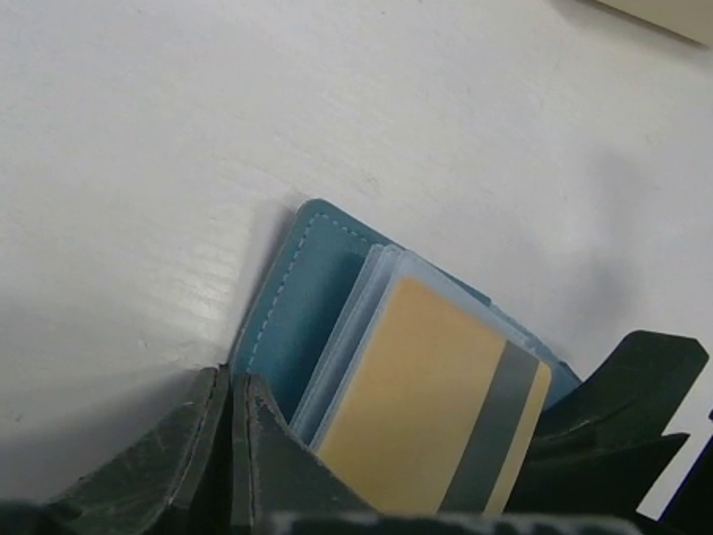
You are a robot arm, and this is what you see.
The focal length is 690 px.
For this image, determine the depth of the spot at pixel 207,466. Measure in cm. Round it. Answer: The depth is 9cm.
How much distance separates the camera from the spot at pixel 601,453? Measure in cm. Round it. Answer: I'd estimate 19cm.
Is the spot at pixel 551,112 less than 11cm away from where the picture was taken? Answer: No
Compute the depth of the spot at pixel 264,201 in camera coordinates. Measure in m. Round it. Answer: The camera is 0.16m from the spot at pixel 264,201.
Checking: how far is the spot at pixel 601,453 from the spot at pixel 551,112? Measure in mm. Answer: That's roughly 120mm.
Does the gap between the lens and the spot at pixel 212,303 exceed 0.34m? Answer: No
